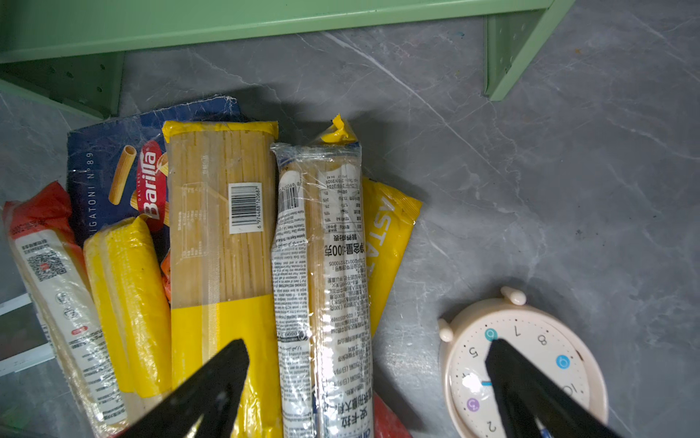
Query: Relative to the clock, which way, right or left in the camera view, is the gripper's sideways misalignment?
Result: left
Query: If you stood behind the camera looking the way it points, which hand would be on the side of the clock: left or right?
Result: right
